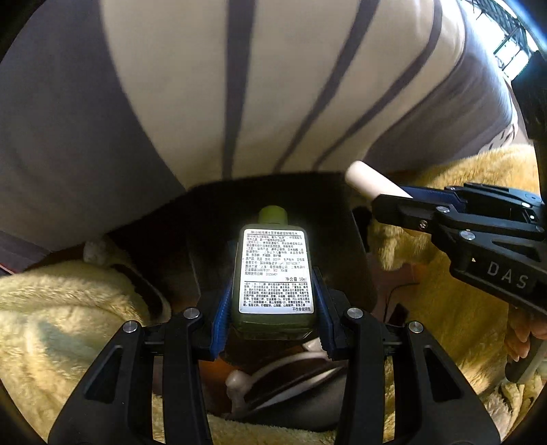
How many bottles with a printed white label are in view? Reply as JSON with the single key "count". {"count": 1}
what is distance of pixel (x=225, y=173) to the camera
I need it in inches. Approximately 7.5 in.
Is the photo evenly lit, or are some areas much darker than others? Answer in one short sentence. The lighting is uneven, with bright fabric around a much darker area in the middle.
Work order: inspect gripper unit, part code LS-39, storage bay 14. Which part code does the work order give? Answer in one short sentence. The work order gives part code LS-39.
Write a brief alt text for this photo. Black gripper at a labelled green bottle among fabrics
